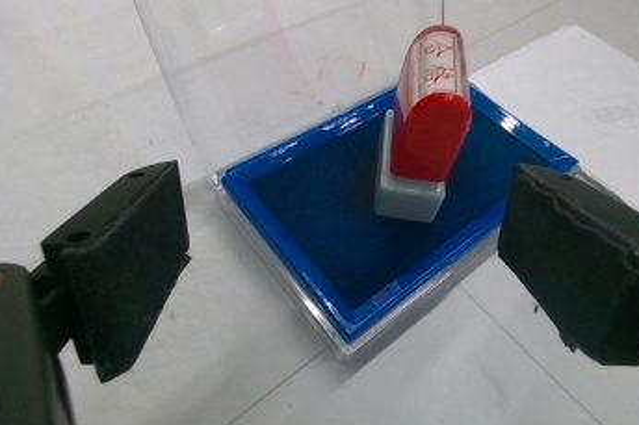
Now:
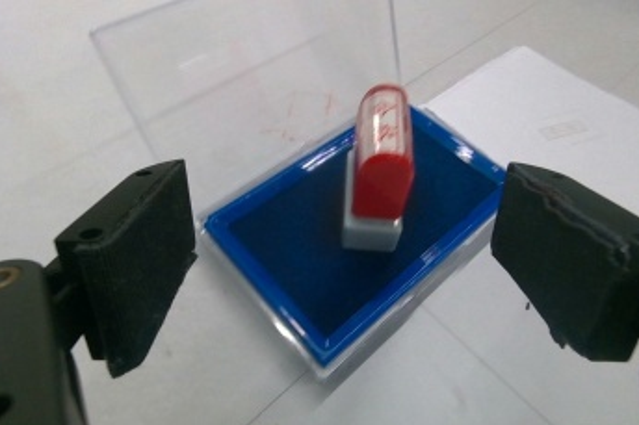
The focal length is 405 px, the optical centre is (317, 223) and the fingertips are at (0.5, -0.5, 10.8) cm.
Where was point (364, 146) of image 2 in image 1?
[413, 91]
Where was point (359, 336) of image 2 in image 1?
[390, 312]
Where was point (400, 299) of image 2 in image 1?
[437, 275]
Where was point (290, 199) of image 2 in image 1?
[318, 160]
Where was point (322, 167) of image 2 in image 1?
[354, 131]
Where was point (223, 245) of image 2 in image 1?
[241, 203]
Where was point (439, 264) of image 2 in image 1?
[481, 241]
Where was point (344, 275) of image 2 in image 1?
[376, 243]
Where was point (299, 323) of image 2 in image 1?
[324, 293]
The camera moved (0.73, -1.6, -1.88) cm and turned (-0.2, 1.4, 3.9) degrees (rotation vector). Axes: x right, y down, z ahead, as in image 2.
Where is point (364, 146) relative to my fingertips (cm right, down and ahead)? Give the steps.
In image 1: (413, 91)
Lens distortion: small
With the camera's turn undone = (413, 91) rotated by (0.2, -1.4, -3.9) degrees = (394, 84)
Shift in y = 84 − 146 = -62 px
Pixels from centre = 84 − 223 = -139 px
Depth = (focal length × move down − pixels from centre × move ahead) ÷ shift = (405 × (-1.6) − (-139) × (-1.88)) ÷ (-62) = (-648 − 261.32) ÷ (-62) = -909.32 ÷ (-62) = 14.7 cm
Right of the camera = (x − centre x) × depth ÷ focal length = (364 − 317) × 14.7 ÷ 405 = 1.7 cm
Down from the camera = (y − centre y) × depth ÷ focal length = (146 − 223) × 14.7 ÷ 405 = -2.8 cm
Offset = (right, down, depth) − fingertips = (1.7, -2.8, 14.7) − (0.5, -0.5, 10.8) = (1.2, -2.3, 3.9) cm
Between the fingers? no
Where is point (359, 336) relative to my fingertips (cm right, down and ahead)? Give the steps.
In image 1: (390, 312)
Lens distortion: small
With the camera's turn undone = (390, 312) rotated by (0.2, -1.4, -3.9) degrees = (386, 305)
Shift in y = 305 − 336 = -31 px
Pixels from centre = 305 − 223 = 82 px
Depth = (focal length × move down − pixels from centre × move ahead) ÷ shift = (405 × (-1.6) − 82 × (-1.88)) ÷ (-31) = (-648 − (-154.16)) ÷ (-31) = -493.84 ÷ (-31) = 15.9 cm
Right of the camera = (x − centre x) × depth ÷ focal length = (359 − 317) × 15.9 ÷ 405 = 1.6 cm
Down from the camera = (y − centre y) × depth ÷ focal length = (336 − 223) × 15.9 ÷ 405 = 4.4 cm
Offset = (right, down, depth) − fingertips = (1.6, 4.4, 15.9) − (0.5, -0.5, 10.8) = (1.1, 4.9, 5.1) cm
Between the fingers? no
